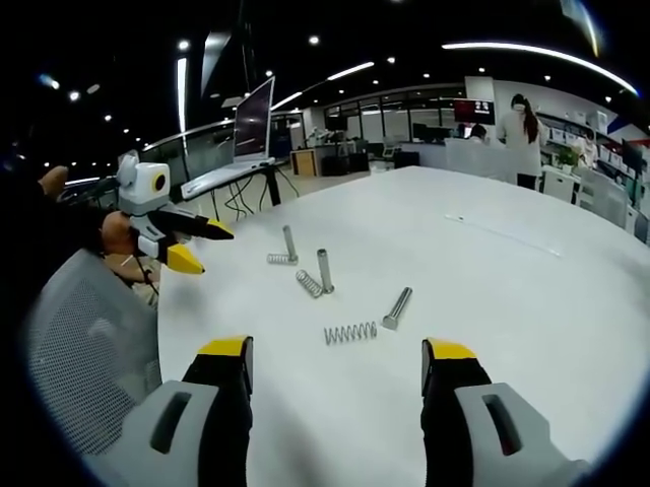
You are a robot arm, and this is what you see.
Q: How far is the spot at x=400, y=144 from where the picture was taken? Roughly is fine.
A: Roughly 4.4 m
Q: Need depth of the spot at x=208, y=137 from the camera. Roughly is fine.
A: Roughly 4.6 m
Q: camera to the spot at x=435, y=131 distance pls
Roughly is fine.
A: Roughly 4.3 m
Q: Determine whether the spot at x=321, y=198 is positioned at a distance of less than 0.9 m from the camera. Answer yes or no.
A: Yes
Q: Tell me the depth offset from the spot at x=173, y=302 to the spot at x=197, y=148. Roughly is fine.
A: Roughly 4.3 m
